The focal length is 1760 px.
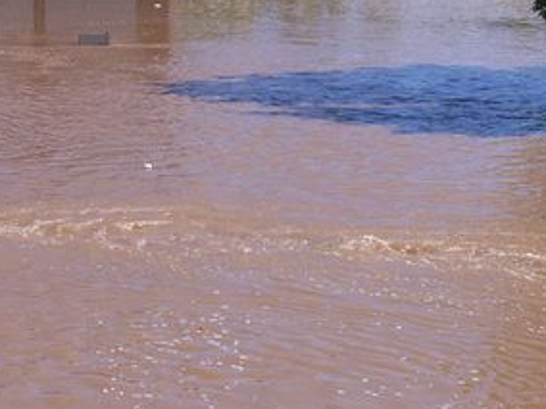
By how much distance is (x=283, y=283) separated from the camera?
1926 cm

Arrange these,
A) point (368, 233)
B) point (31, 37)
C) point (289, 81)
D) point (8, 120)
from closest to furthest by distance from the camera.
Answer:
point (368, 233) < point (8, 120) < point (289, 81) < point (31, 37)

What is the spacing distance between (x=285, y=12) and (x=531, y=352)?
44684mm

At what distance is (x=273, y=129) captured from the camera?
1229 inches

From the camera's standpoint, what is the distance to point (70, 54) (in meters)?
44.9

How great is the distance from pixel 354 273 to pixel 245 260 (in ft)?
4.58

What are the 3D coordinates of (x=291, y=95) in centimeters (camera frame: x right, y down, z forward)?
(38, -228, 3653)

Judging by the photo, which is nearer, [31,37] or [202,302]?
[202,302]

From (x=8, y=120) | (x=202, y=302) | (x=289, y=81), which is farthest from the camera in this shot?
(x=289, y=81)

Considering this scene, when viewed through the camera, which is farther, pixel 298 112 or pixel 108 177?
pixel 298 112

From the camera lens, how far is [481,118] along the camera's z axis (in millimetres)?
33530

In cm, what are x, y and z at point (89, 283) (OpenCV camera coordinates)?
(-200, 86, 1914)

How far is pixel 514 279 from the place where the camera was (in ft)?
64.7

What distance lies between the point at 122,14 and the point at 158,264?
39096 mm

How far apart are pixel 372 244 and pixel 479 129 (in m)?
11.0

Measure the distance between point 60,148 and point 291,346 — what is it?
12.7m

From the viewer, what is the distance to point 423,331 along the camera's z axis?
17381mm

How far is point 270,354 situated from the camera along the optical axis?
16472 millimetres

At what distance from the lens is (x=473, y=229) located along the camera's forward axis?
2249 centimetres

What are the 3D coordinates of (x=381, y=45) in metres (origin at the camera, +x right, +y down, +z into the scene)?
(2.99, -4.39, 48.34)

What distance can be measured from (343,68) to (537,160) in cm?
1408

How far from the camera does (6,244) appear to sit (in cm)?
2105
